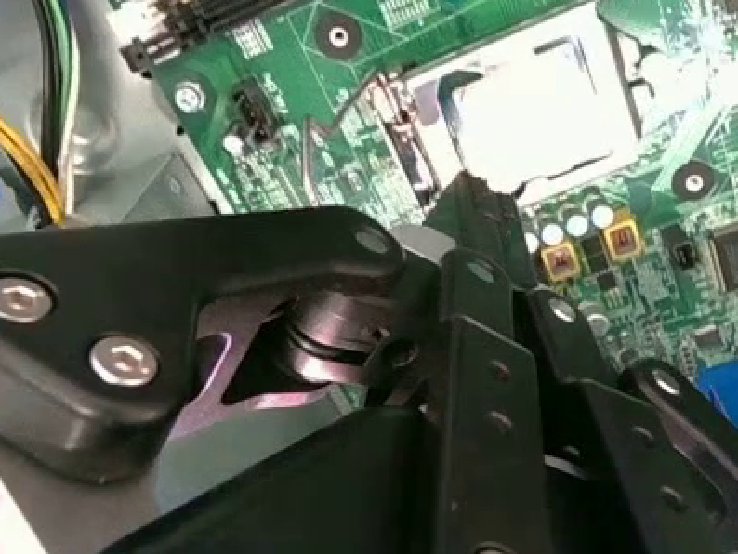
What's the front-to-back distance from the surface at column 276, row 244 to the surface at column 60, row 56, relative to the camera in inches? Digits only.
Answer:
3.4
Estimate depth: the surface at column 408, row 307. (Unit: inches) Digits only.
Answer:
4.5
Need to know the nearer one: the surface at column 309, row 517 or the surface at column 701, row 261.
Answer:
surface at column 309, row 517
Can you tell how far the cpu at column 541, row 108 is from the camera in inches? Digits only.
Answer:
7.5
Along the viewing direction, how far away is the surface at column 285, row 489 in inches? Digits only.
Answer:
2.9
